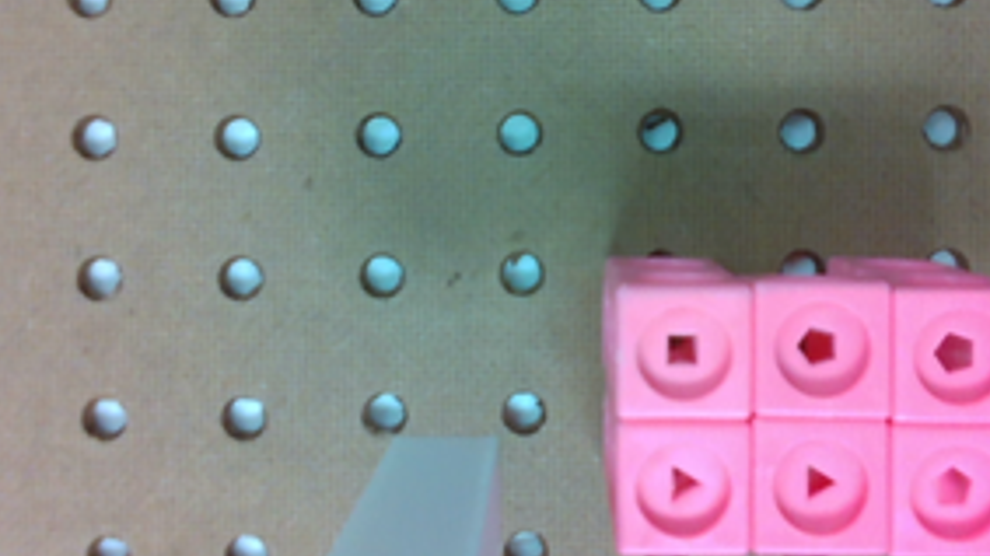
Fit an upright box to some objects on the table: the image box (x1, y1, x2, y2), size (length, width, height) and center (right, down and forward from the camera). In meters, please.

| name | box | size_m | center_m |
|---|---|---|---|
| pink plastic cube block | [605, 259, 752, 420] | [0.020, 0.020, 0.041] | [0.028, 0.007, 0.173] |

